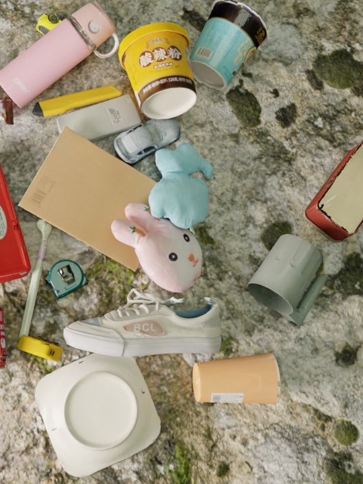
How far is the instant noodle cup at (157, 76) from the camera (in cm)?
99.7
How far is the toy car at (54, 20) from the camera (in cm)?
102.5
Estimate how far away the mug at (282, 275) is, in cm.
100.1
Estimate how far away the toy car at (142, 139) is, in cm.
102.2
